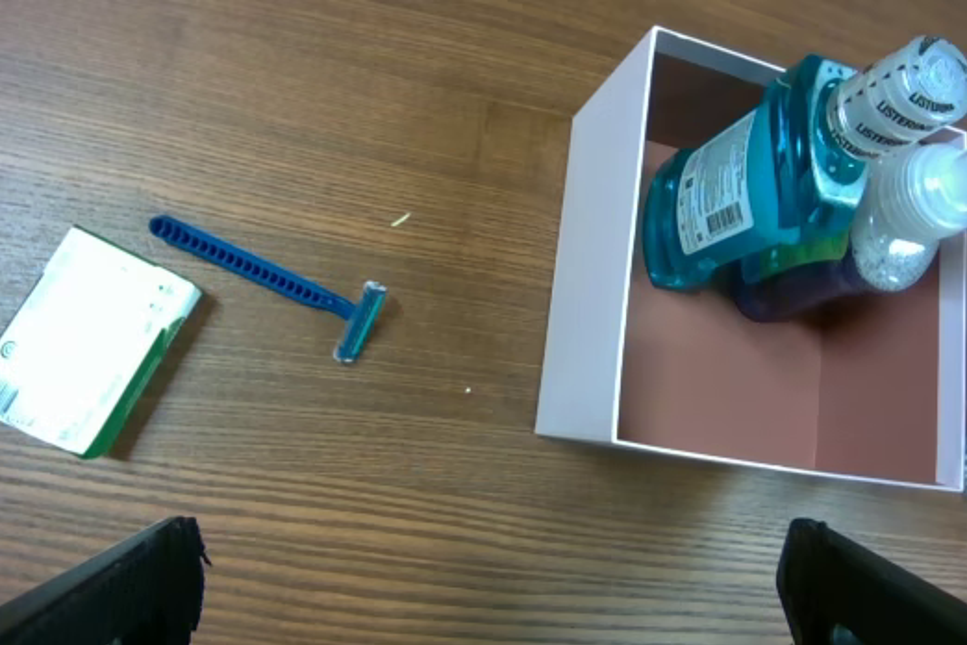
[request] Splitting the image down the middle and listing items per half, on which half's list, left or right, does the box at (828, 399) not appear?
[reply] left
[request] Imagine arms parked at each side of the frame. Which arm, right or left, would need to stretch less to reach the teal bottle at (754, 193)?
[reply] right
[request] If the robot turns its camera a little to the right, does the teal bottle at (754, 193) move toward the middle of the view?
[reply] yes
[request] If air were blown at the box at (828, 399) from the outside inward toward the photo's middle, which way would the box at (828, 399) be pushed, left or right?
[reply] left
